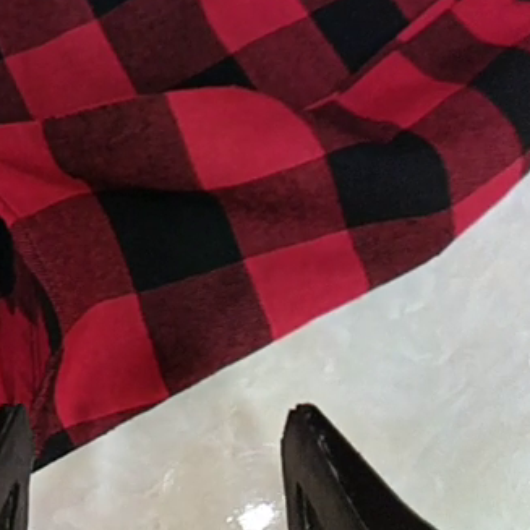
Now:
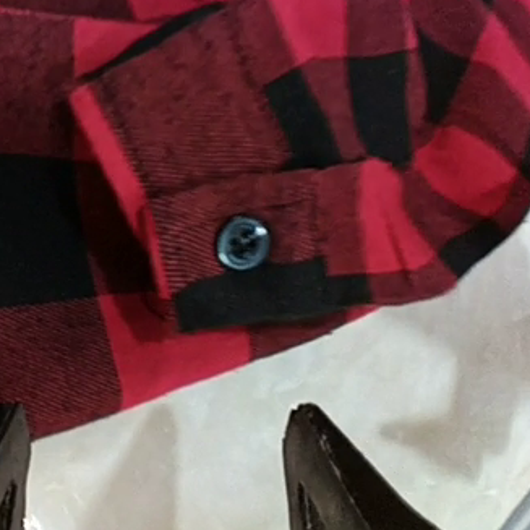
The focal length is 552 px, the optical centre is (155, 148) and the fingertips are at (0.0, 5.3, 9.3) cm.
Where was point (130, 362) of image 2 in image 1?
[274, 303]
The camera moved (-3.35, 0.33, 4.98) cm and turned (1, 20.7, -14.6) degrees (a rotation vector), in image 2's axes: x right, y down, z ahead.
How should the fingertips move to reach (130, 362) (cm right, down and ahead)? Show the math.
Same point in image 1: (274, 303)
Lens distortion: noticeable, but triangulation still works here
With the camera's turn undone = (274, 303) rotated by (-1, -20.7, 14.6) degrees = (30, 313)
Disparity in x = 30 - 130 = -100 px
Pixels from centre = 30 - 155 = -125 px
Depth = (focal length * move right - pixels from centre * move ahead) / disparity = (552 * (-3.35) - (-125) * 4.98) / (-100) = (-1849.2 - (-622.5)) / (-100) = -1226.7 / (-100) = 12.3 cm
Right of the camera ~ -0.6 cm
Down from the camera ~ 5.0 cm
Offset = (right, down, depth) - fingertips = (-0.6, 5.0, 12.3) - (0.0, 5.3, 9.3) = (-0.6, -0.3, 3.0) cm
Is that point where the fingertips would close? no
